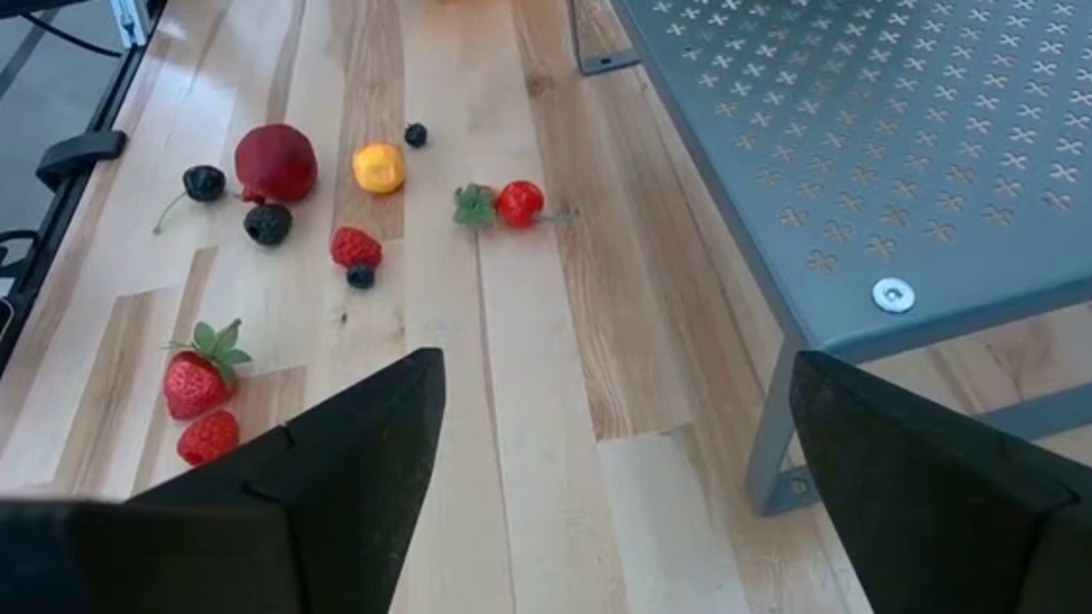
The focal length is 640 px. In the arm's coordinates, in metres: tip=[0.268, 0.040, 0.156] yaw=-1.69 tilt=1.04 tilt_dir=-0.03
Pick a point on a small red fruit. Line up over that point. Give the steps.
Small red fruit: at (208, 440)
Where the gripper would land: (654, 589)
Offset right in the picture ≈ -0.195 m
Offset up in the picture ≈ 0.061 m
Picture right, in the arm's axes = (cos(yaw), sin(yaw)) = (cos(-1.69), sin(-1.69)) = (-0.119, -0.993)
Picture up, in the arm's axes = (-sin(yaw), cos(yaw)) = (0.993, -0.119)
Move = offset right × picture right + offset up × picture up = -0.195 × (-0.119, -0.993) + 0.061 × (0.993, -0.119) = (0.084, 0.186) m
Target = tip + move = (0.268, 0.040) + (0.084, 0.186) = (0.352, 0.226) m
Distance to move = √(0.084² + 0.186²) = 0.204 m
Lined up before moving (within 0.02 m)? 0.204 ≥ 0.02, so no
